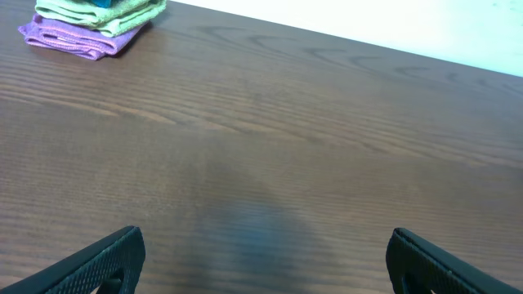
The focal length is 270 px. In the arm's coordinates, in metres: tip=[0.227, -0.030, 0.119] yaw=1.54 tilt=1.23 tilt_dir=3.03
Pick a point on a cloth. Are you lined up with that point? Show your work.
Cloth: at (51, 33)
Spot straight below the gripper: below the image
Offset right in the image ~ -0.251 m
Offset up in the image ~ 0.291 m
Image right, in the arm's axes = (cos(yaw), sin(yaw)) = (cos(1.54), sin(1.54)) = (0.031, 1.000)
Image up, in the arm's axes = (-sin(yaw), cos(yaw)) = (-1.000, 0.031)
Move = offset right * image right + offset up * image up = -0.251 * (0.031, 1.000) + 0.291 * (-1.000, 0.031) = (-0.299, -0.242) m
Target = tip + move = (0.227, -0.030) + (-0.299, -0.242) = (-0.072, -0.272) m
Length of the move = sqrt((-0.299)**2 + (-0.242)**2) = 0.385 m
Lined up (within 0.02 m)? 0.385 >= 0.02, so no
